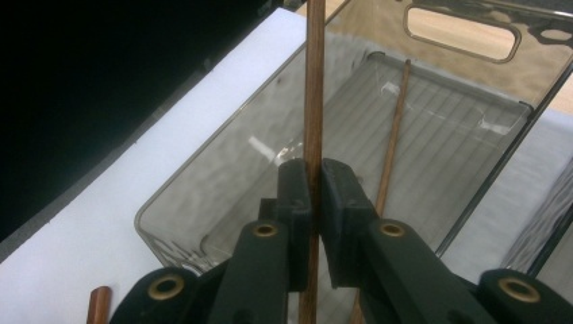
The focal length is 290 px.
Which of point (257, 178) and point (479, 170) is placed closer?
point (479, 170)

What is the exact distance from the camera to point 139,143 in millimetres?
334

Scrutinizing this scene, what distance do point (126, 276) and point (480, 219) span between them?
28.8cm

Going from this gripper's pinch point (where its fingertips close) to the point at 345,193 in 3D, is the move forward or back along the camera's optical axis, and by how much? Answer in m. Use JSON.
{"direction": "back", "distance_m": 0.035}

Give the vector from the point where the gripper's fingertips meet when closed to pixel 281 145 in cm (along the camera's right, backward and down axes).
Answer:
(-1.3, -15.6, -2.2)

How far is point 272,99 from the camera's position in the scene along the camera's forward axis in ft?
0.752

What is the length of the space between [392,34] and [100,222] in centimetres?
34.0

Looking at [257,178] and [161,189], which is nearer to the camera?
[161,189]

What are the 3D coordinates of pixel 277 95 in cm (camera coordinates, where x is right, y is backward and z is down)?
(-0.6, -23.3, -5.3)

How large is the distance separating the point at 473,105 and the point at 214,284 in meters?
0.255

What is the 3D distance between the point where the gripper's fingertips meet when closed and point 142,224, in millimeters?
133

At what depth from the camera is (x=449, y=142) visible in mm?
231

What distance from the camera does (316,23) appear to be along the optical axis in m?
0.083

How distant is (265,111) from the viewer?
0.759ft

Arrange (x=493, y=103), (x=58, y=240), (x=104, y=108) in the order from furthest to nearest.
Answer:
(x=104, y=108)
(x=58, y=240)
(x=493, y=103)

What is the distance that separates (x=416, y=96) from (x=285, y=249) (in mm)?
241

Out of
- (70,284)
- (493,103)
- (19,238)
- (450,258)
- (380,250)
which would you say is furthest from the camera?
(19,238)

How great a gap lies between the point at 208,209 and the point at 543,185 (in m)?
0.244

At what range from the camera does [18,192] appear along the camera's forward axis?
1.000 m

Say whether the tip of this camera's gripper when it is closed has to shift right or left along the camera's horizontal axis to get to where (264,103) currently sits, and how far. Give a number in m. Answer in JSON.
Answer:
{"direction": "left", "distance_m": 0.025}

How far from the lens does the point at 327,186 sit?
8.3 centimetres

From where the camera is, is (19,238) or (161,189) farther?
(19,238)

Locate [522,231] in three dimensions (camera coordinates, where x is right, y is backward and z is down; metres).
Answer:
(0.154, -0.190, 0.045)

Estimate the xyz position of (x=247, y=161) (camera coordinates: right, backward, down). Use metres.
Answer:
(-0.032, -0.247, -0.001)

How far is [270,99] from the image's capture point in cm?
22.8

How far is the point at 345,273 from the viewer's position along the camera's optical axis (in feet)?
0.243

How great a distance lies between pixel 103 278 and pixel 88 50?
856 millimetres
